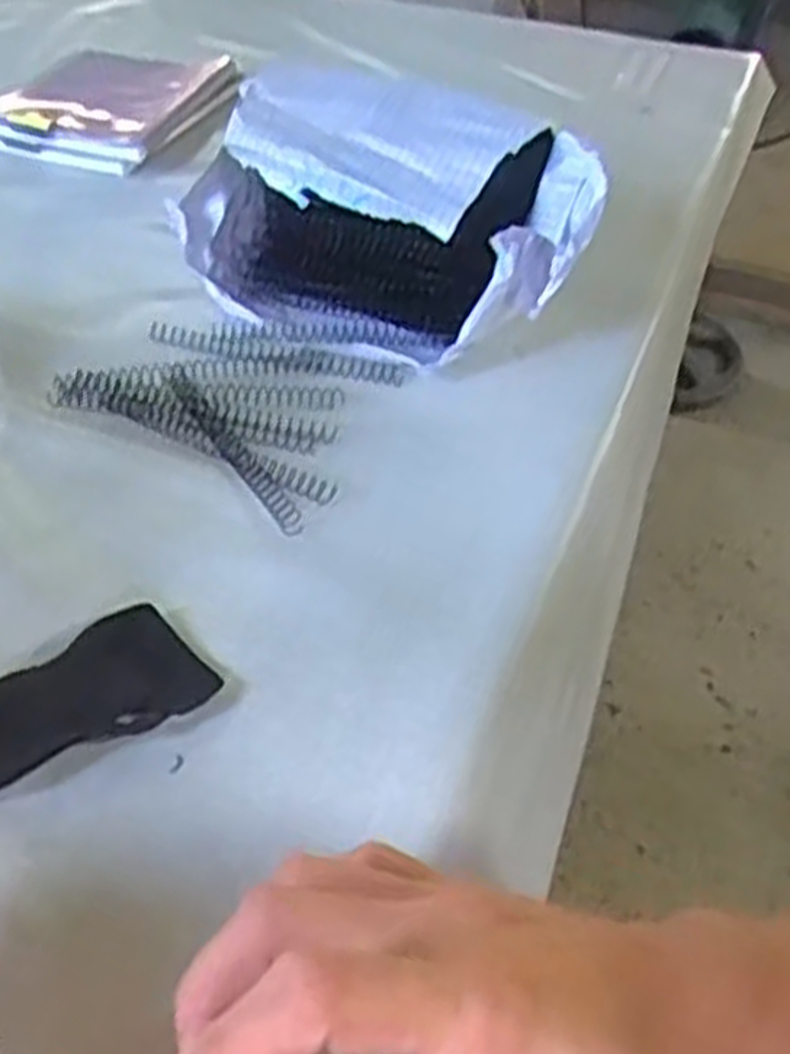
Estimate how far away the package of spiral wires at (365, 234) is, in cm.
68.7
